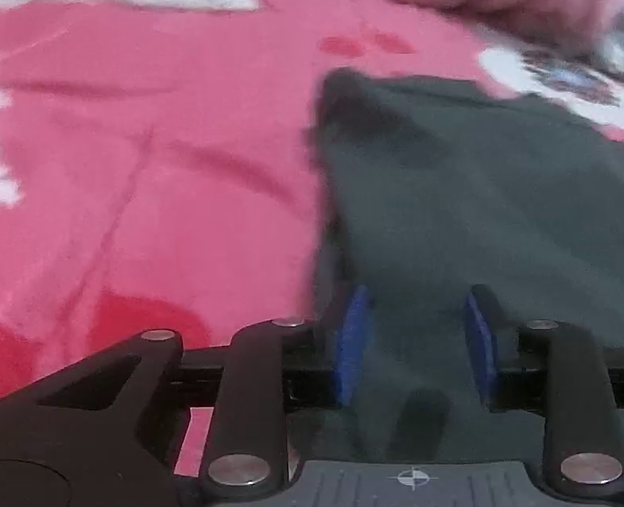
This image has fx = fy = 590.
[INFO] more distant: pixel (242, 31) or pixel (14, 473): Pixel (242, 31).
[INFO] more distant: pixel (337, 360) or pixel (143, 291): Pixel (143, 291).
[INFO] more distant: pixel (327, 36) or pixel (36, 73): Pixel (327, 36).
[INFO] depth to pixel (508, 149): 29.8cm.
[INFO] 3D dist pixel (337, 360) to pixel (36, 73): 29.2cm.
